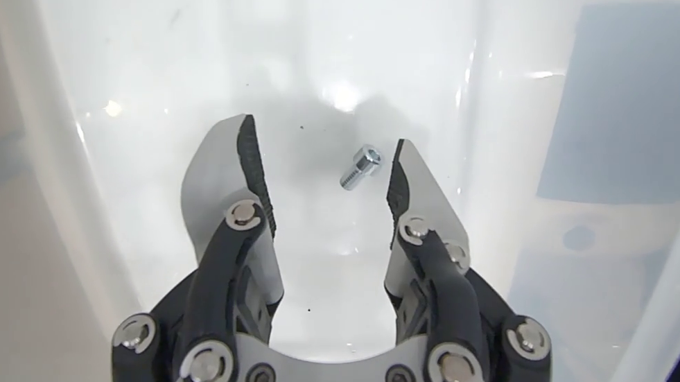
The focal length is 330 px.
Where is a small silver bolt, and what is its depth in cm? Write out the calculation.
Pixel: (367, 158)
Endpoints: (341, 186), (376, 150)
Size in pixels = sqrt((376 - 341)^2 + (186 - 150)^2) = 50 px
Physical size: about 2.4 cm
Distance = focal length * physical size / size in pixels = 330 * 2.4 / 50 = 15.8 cm
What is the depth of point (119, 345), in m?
0.068
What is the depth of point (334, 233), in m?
0.168
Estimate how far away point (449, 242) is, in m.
0.092
